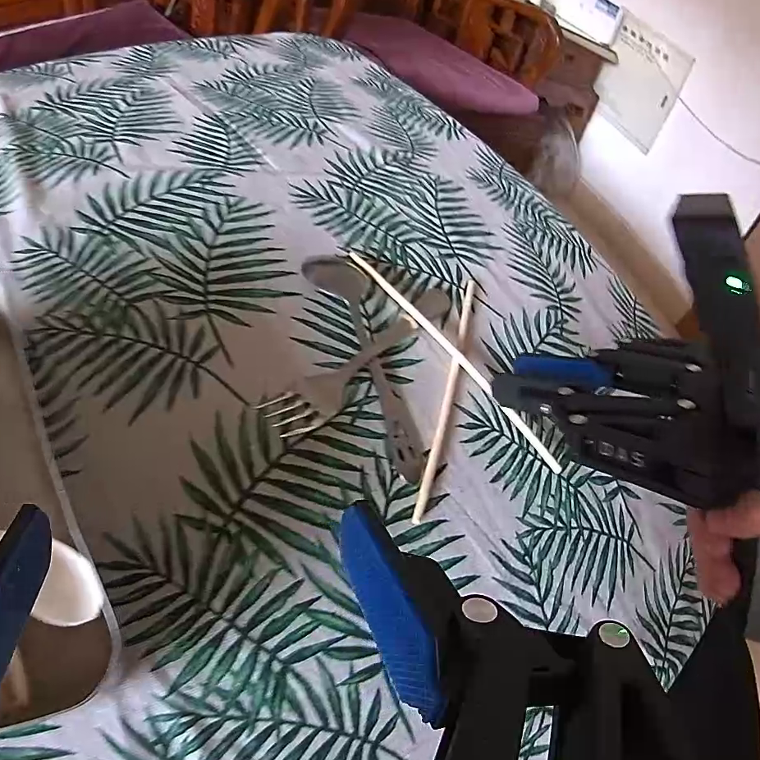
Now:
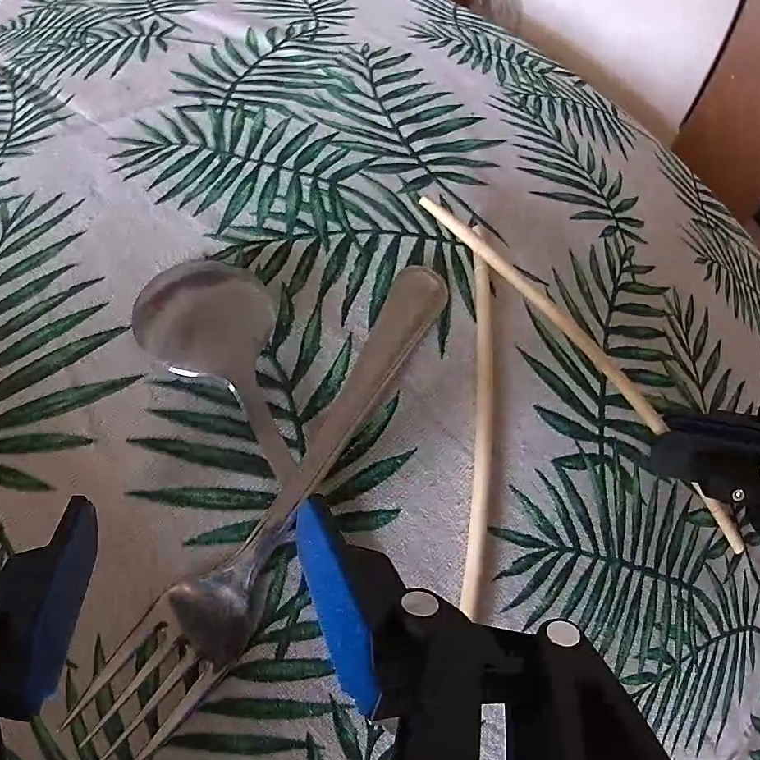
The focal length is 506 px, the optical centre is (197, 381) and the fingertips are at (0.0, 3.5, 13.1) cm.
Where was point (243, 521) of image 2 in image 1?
[342, 362]
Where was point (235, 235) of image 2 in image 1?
[352, 251]
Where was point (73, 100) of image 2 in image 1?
[266, 155]
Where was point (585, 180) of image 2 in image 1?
[547, 280]
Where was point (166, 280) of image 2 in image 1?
[318, 258]
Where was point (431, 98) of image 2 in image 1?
[467, 216]
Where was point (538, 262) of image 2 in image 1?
[502, 308]
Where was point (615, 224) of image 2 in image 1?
[558, 305]
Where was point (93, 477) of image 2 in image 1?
[273, 327]
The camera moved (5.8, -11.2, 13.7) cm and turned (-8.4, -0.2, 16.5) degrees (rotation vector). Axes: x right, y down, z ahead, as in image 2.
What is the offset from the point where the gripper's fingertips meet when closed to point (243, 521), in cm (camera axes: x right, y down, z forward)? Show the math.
Same point in image 1: (342, 362)
Lens distortion: small
Corrected for the turn = (342, 362) rotated by (8.4, 0.2, -16.5) degrees = (325, 246)
Parallax in y = 246 - 521 = -275 px
Pixels from centre = 246 - 381 = -135 px
Depth = (focal length × move down - pixels from centre × move ahead) / parallax = (506 × (-11.2) - (-135) × 13.7) / (-275) = (-5667.2 - (-1849.5)) / (-275) = -3817.7 / (-275) = 13.9 cm
Right of the camera ≈ 1.3 cm
Down from the camera ≈ 4.0 cm
From the fingertips = (right, down, depth) - fingertips = (1.3, 4.0, 13.9) - (0.0, 3.5, 13.1) = (1.3, 0.5, 0.8) cm
Between the fingers? maybe
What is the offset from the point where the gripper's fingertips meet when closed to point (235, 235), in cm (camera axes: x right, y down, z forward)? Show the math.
Same point in image 1: (352, 251)
Lens distortion: too large to triangulate
Estimated depth ≈ 17.4 cm
Right of the camera ≈ 1.4 cm
Down from the camera ≈ -5.2 cm
From the fingertips = (right, down, depth) - fingertips = (1.4, -5.2, 17.4) - (0.0, 3.5, 13.1) = (1.4, -8.7, 4.3) cm
Between the fingers? no
